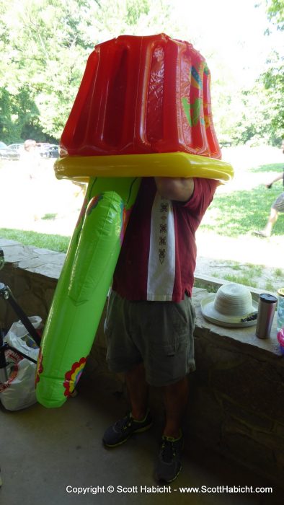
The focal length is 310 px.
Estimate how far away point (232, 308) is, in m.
1.548
